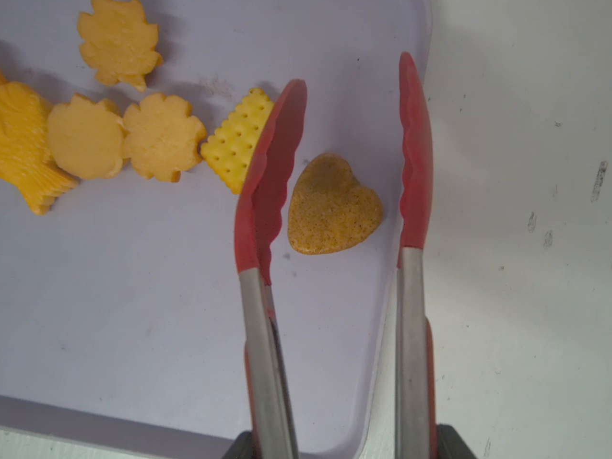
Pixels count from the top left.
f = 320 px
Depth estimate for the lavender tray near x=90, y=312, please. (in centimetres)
19.0 centimetres
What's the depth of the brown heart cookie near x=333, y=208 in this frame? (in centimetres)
17.2 centimetres
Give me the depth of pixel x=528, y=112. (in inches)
7.0 inches
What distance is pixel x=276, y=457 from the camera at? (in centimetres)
7.4 centimetres
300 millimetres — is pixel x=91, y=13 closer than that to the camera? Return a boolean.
True
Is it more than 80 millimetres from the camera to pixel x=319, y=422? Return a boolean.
True
